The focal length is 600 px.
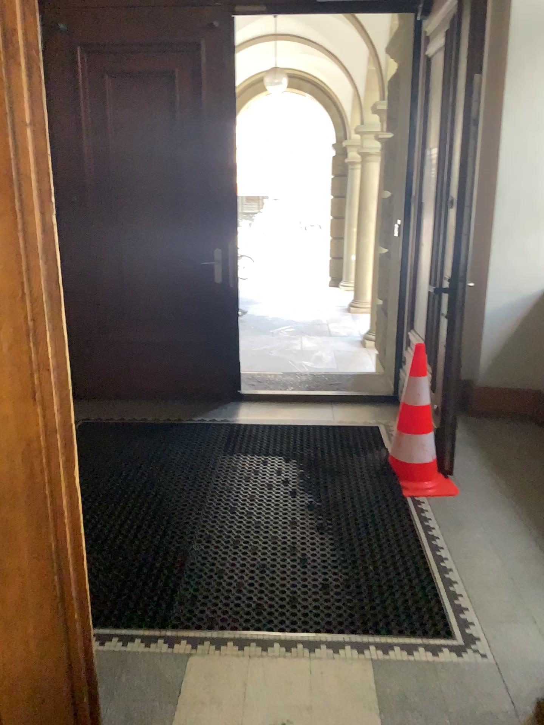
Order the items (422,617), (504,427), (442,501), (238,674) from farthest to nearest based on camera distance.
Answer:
(504,427) > (442,501) > (422,617) > (238,674)

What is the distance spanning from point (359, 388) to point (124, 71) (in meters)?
2.74

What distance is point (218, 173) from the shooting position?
4.08 meters

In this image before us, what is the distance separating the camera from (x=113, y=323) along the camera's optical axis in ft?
14.5

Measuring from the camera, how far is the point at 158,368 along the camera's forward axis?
4.46m

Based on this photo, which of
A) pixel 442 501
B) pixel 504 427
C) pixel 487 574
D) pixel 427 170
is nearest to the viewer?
pixel 487 574

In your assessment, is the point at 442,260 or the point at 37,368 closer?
the point at 37,368

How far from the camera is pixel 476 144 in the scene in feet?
9.21

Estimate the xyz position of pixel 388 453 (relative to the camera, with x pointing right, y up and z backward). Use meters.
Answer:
(0.65, -0.54, -3.32)

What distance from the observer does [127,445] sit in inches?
144

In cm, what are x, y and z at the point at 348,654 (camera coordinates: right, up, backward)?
(25, -98, -198)

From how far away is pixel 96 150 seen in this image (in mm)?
4125

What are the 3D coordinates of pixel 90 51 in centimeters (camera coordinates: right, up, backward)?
(-117, 198, -394)

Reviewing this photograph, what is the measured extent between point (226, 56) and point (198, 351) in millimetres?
1991

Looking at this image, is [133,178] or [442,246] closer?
[442,246]

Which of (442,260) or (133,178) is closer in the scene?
(442,260)

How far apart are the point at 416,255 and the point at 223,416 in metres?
1.66

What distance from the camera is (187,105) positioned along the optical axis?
3996mm

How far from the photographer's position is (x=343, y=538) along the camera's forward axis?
2.66 meters

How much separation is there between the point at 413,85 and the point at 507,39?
620mm

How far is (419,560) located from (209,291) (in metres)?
2.47

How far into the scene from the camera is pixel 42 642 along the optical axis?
127 centimetres

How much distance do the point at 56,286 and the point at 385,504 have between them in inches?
88.8
